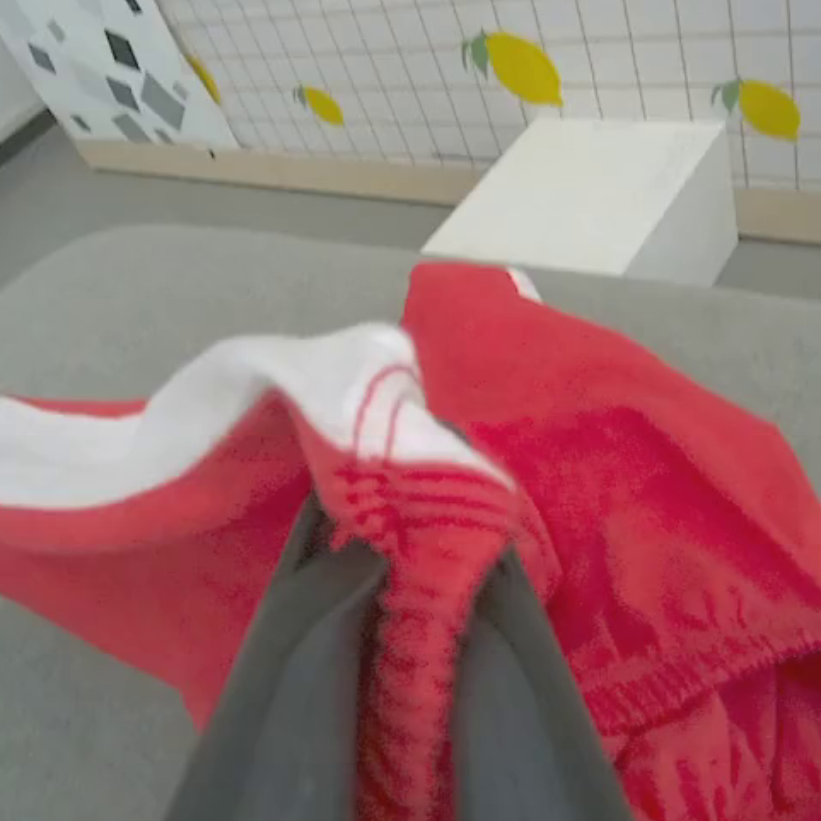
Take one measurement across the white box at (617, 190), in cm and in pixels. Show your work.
Physical span: about 25.1 cm
Edges: (481, 179), (735, 200)
Span in the image = sqrt((735 - 481)^2 + (200 - 179)^2) = 255 px
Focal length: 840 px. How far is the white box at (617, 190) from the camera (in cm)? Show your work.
Depth = focal length * physical span / span in the image = 840 * 25.1 / 255 = 82.7 cm
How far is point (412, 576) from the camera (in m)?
0.082
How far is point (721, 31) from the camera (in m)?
0.746
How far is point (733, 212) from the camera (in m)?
0.858
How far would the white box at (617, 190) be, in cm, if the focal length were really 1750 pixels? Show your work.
Depth = focal length * physical span / span in the image = 1750 * 25.1 / 255 = 172.3 cm
